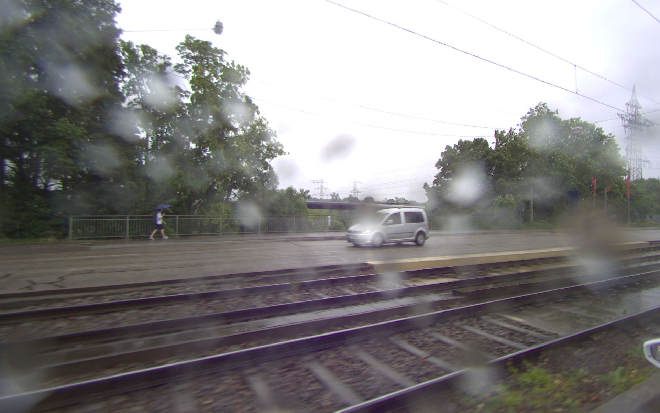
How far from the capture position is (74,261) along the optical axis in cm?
998

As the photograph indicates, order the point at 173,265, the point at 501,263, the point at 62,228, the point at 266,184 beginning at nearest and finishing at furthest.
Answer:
the point at 173,265 < the point at 501,263 < the point at 62,228 < the point at 266,184

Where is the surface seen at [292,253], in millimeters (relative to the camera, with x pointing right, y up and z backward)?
(-1383, -1492, -11758)

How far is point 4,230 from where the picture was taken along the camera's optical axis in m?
16.9

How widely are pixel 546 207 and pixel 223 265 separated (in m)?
46.4

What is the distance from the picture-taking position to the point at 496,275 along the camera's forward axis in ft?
27.2

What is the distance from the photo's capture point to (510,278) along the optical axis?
878 cm

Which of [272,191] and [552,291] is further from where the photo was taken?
[272,191]

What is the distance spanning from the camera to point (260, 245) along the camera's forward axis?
14769mm

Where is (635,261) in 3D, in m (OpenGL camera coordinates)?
(9.69, -1.60, -10.85)

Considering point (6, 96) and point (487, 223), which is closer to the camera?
point (6, 96)

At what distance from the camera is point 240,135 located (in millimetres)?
24625

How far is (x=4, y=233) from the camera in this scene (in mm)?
16750

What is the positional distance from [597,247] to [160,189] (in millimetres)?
22756

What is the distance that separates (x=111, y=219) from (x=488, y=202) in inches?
1426

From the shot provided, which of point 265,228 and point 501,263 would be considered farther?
point 265,228

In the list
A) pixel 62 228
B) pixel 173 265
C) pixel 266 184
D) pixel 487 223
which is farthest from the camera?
pixel 487 223

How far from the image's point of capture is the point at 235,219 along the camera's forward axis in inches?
948

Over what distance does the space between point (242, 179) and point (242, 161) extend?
1783 millimetres

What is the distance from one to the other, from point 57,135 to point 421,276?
18.2 metres

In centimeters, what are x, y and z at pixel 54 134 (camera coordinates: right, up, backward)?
(-1338, 343, -1628)

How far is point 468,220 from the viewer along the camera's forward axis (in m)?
38.0

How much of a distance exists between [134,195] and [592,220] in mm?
55358
